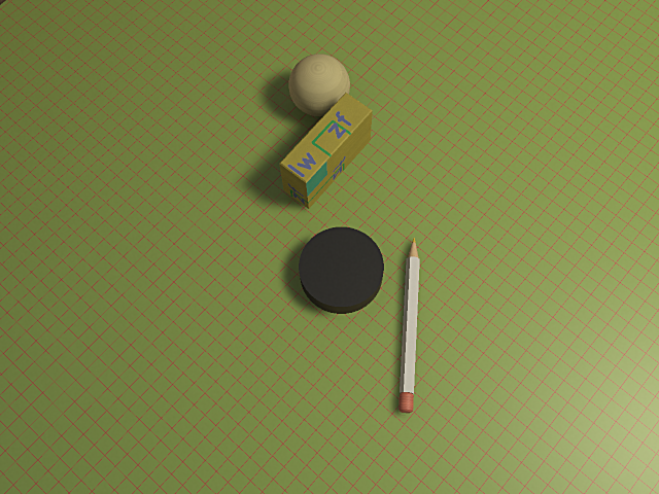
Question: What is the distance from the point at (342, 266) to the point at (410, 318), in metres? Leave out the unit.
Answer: 0.055

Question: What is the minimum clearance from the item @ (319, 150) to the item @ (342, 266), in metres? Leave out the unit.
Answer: 0.024

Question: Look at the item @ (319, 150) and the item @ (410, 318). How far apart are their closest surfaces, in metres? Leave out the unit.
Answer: 0.069

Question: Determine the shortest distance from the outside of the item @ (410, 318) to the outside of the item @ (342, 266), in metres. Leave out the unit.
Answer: 0.015

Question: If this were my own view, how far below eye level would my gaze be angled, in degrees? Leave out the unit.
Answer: 69

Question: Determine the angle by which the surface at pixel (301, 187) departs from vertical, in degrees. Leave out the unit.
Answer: 0

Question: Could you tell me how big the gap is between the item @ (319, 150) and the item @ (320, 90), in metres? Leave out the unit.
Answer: 0.005

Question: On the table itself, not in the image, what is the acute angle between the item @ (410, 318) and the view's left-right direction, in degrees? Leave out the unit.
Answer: 85

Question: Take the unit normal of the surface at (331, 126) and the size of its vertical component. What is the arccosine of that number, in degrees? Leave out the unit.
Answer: 0

